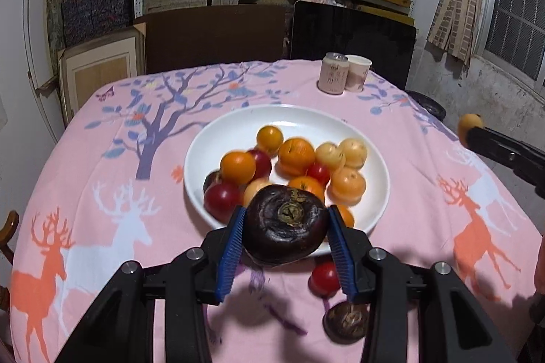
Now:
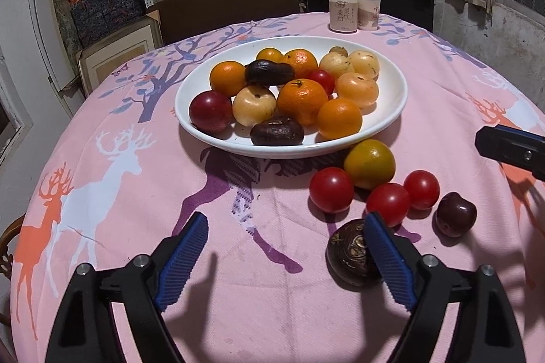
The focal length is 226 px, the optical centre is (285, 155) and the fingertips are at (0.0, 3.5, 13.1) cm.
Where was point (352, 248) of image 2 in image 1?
[344, 322]
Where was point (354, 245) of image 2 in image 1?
[346, 320]
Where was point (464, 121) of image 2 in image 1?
[431, 207]
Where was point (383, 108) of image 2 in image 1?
[369, 203]
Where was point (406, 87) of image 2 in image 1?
[389, 186]
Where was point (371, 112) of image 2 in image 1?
[358, 203]
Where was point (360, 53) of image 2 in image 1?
[353, 143]
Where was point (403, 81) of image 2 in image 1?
[387, 177]
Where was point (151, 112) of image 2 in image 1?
[149, 169]
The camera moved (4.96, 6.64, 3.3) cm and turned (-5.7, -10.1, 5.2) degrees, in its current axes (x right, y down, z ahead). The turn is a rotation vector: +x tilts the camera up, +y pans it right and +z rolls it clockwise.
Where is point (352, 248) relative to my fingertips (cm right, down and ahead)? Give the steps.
Same point in image 1: (344, 322)
Lens distortion: too large to triangulate
Depth ≈ 11.4 cm
Right of the camera ≈ 3.7 cm
Down from the camera ≈ 5.1 cm
Offset = (right, down, depth) − fingertips = (3.7, 5.1, 11.4) − (0.0, 3.5, 13.1) = (3.7, 1.6, -1.7) cm
Between the fingers? maybe
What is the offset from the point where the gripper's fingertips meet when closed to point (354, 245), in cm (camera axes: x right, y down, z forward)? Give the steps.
Same point in image 1: (346, 320)
Lens distortion: too large to triangulate
Depth ≈ 11.5 cm
Right of the camera ≈ 3.9 cm
Down from the camera ≈ 5.0 cm
Offset = (right, down, depth) − fingertips = (3.9, 5.0, 11.5) − (0.0, 3.5, 13.1) = (3.9, 1.5, -1.6) cm
Between the fingers? maybe
